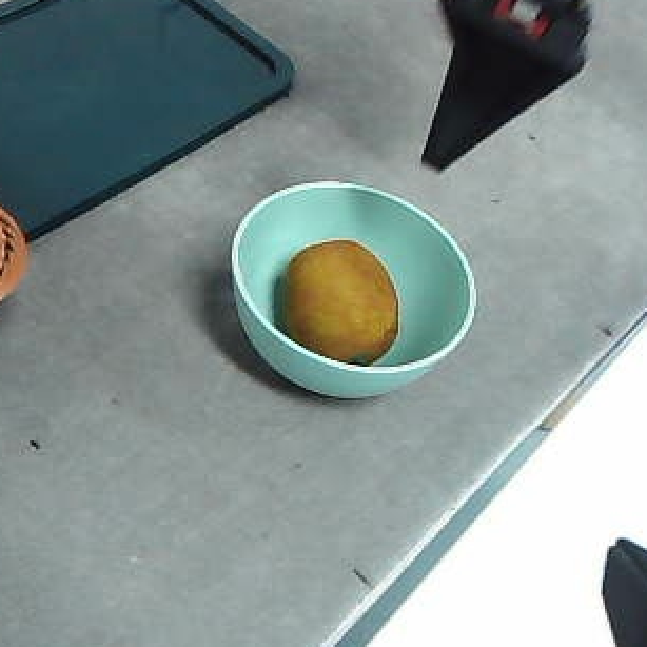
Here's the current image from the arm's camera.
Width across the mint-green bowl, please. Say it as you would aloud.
Twelve centimetres
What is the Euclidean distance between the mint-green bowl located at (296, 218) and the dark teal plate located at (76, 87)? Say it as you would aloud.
Eighteen centimetres
